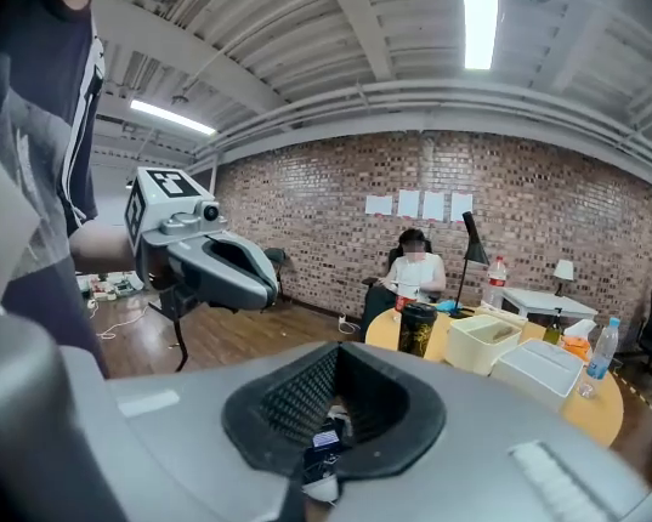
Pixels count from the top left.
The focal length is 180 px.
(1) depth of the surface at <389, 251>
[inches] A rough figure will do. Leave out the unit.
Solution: 75
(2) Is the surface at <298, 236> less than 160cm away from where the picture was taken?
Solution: No.
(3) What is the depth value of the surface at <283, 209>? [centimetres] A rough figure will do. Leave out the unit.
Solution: 257
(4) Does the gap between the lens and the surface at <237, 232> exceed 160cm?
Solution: Yes.
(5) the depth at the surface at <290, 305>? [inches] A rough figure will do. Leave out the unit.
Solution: 101
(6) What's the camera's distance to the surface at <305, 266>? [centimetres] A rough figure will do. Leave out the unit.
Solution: 248
